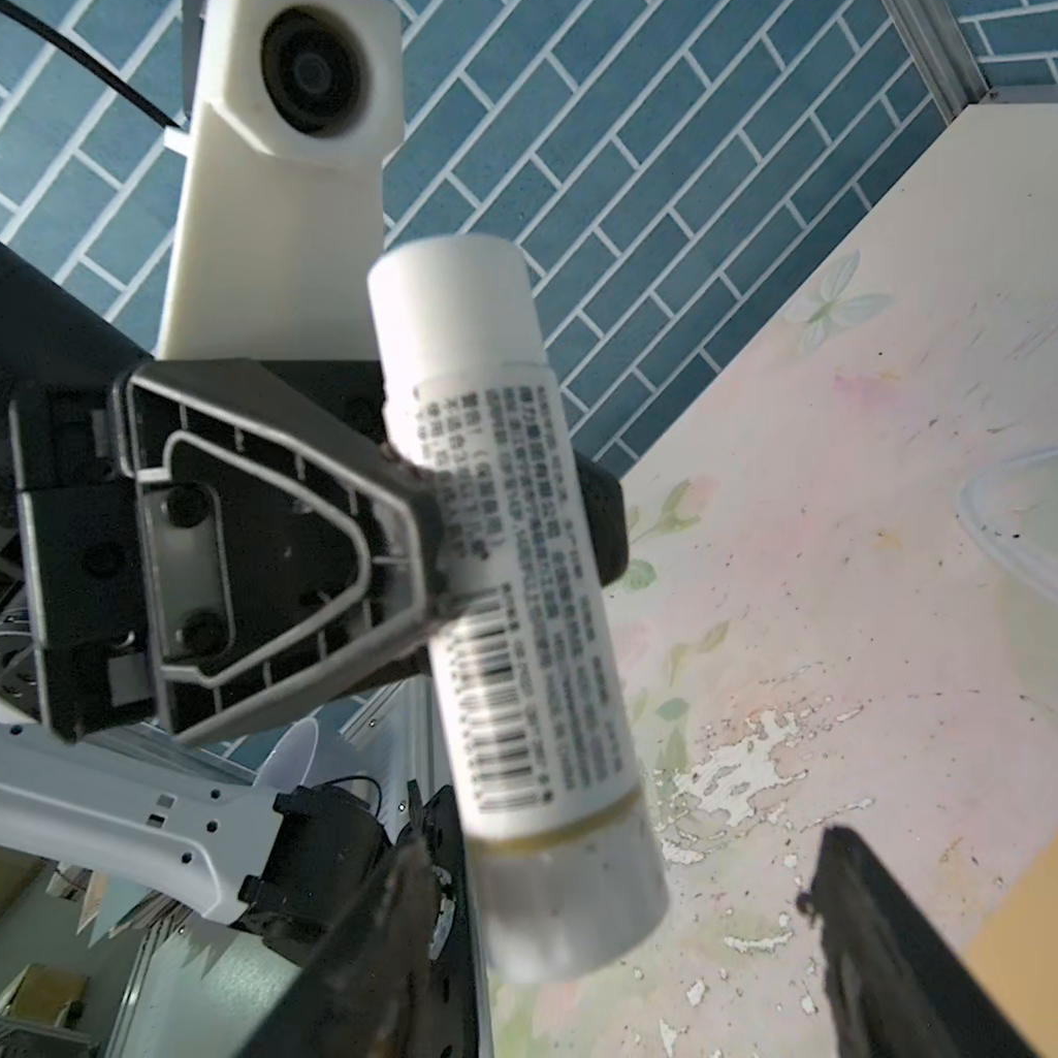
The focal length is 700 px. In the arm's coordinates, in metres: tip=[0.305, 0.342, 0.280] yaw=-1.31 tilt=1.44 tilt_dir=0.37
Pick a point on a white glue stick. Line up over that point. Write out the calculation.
White glue stick: at (518, 622)
Spot straight below the gripper: (606, 867)
Error right in the image ≈ 0.010 m (measured in the arm's xy plane; from this camera angle, the point appears left of the landing spot)
Error up in the image ≈ 0.015 m
Image right, in the arm's axes = (cos(yaw), sin(yaw)) = (cos(-1.31), sin(-1.31)) = (0.258, -0.966)
Image up, in the arm's axes = (-sin(yaw), cos(yaw)) = (0.966, 0.258)
Move = error right × image right + error up × image up = 0.010 × (0.258, -0.966) + 0.015 × (0.966, 0.258) = (0.017, -0.006) m
New position = tip + move = (0.305, 0.342) + (0.017, -0.006) = (0.322, 0.336) m
Length of the move = √(0.017² + (-0.006)²) = 0.018 m
Already lined up (within 0.02 m)? 0.018 < 0.02, so yes
